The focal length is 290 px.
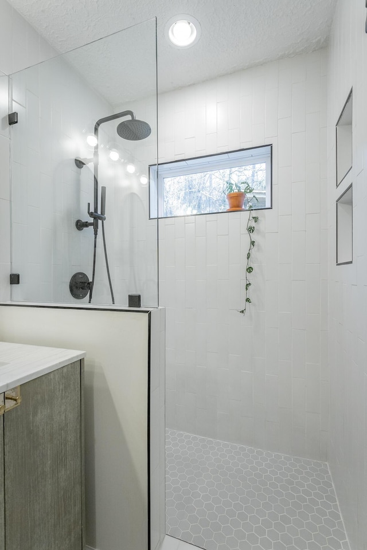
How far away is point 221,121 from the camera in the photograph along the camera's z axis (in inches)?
79.7

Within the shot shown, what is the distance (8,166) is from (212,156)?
1.29 metres

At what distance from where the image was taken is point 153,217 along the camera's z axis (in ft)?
4.08

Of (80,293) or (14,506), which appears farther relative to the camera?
(80,293)

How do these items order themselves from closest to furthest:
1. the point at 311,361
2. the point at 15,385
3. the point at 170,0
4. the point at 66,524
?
the point at 15,385, the point at 66,524, the point at 170,0, the point at 311,361

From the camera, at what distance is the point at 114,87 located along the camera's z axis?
1259mm

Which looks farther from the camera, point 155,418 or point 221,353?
point 221,353

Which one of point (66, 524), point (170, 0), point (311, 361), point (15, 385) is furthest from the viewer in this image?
point (311, 361)

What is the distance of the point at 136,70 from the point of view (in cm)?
123

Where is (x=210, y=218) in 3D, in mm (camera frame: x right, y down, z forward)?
(187, -396, 2047)

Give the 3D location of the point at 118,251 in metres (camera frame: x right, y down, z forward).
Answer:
(-0.27, -0.10, 1.23)

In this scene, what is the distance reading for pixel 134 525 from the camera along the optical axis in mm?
1104

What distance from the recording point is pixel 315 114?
1796 millimetres

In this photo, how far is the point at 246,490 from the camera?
1.53 metres

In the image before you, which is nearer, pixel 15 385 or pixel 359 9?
pixel 15 385

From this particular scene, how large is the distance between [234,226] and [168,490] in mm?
1593

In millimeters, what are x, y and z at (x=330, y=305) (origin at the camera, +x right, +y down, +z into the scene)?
(871, 179, 1733)

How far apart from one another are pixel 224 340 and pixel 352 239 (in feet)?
3.62

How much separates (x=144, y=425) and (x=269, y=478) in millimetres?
1002

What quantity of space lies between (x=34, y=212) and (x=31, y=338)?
1.97ft

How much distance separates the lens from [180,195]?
2262 millimetres

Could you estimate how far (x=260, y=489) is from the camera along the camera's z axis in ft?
5.03

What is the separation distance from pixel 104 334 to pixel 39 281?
0.50 meters
